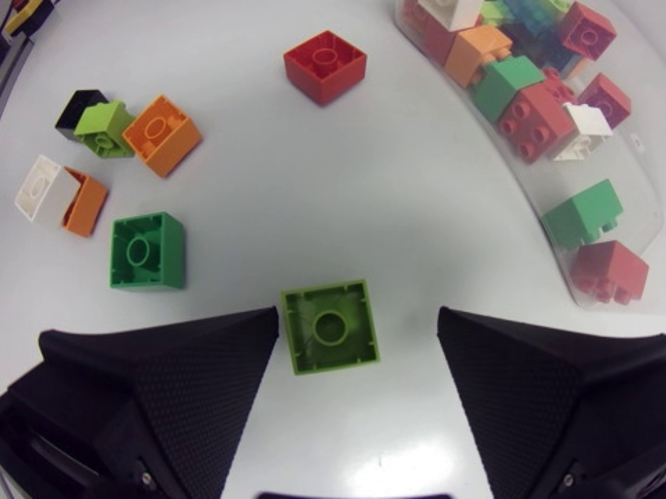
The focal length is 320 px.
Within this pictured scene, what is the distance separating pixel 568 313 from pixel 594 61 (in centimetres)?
12.4

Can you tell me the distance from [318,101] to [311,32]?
0.228 feet

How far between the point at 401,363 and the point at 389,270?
42mm

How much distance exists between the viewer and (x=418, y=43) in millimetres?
163

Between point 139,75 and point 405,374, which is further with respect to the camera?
point 139,75

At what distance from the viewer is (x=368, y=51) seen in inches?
6.62

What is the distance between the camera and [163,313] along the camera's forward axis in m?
0.135

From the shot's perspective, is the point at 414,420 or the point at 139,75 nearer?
the point at 414,420

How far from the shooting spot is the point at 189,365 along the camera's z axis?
0.060 m

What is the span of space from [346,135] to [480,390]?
13.0 cm

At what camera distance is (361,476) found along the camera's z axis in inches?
4.57

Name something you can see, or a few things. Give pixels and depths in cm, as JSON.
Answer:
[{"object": "lime brick", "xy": [329, 326], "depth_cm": 11.8}]

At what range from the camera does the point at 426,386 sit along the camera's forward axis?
4.93 inches

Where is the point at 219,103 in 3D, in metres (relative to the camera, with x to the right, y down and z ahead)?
(-0.067, -0.083, 0.161)

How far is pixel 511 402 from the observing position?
2.29 inches

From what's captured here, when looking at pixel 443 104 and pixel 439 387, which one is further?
pixel 443 104

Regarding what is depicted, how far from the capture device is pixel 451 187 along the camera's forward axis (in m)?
0.146

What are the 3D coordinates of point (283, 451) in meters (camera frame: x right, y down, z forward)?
(-0.024, 0.091, 0.120)
